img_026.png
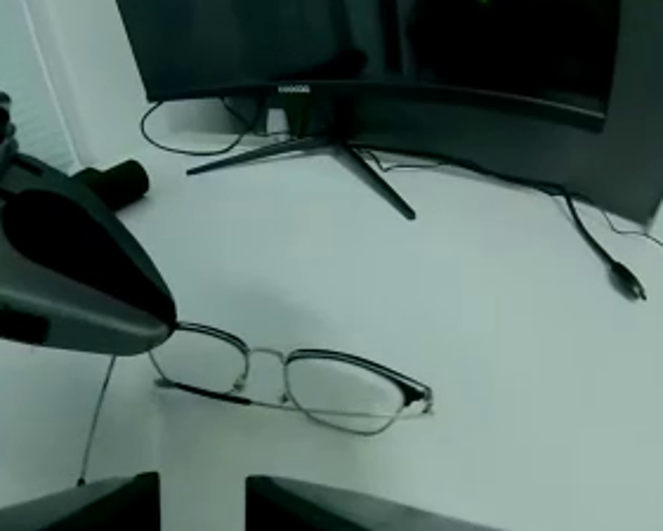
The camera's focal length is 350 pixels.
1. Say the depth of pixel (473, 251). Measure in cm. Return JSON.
{"result_cm": 32.2}
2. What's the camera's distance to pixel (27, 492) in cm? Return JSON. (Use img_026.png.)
{"result_cm": 12.2}
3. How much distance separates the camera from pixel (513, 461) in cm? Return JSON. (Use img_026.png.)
{"result_cm": 16.7}
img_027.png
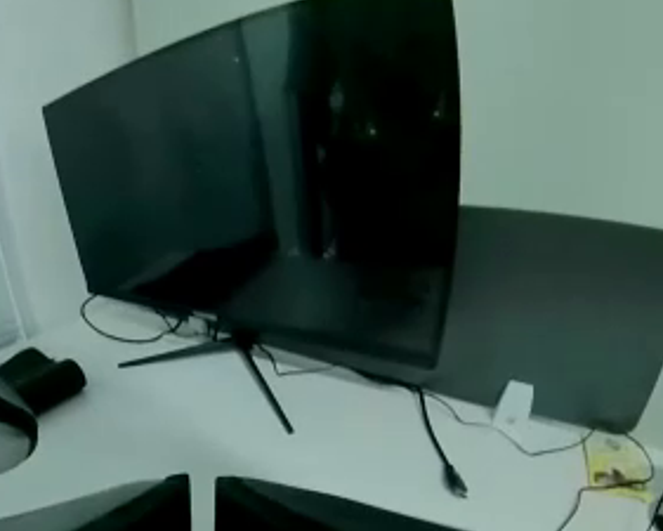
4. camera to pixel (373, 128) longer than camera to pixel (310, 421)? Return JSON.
{"result": false}
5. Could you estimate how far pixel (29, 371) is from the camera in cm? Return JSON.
{"result_cm": 38.7}
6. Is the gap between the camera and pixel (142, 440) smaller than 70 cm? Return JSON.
{"result": true}
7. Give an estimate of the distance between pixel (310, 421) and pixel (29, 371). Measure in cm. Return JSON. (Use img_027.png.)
{"result_cm": 42.4}
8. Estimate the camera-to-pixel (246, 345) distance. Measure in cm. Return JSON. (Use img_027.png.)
{"result_cm": 57.7}
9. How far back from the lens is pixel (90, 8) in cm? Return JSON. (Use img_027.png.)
{"result_cm": 70.1}
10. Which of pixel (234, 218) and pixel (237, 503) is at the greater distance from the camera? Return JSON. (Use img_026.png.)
{"result": "pixel (234, 218)"}
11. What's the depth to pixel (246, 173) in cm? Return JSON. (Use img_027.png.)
{"result_cm": 39.5}
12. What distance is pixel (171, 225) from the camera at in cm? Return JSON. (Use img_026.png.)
{"result_cm": 37.2}
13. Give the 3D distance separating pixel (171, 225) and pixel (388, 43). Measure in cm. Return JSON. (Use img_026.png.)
{"result_cm": 29.5}
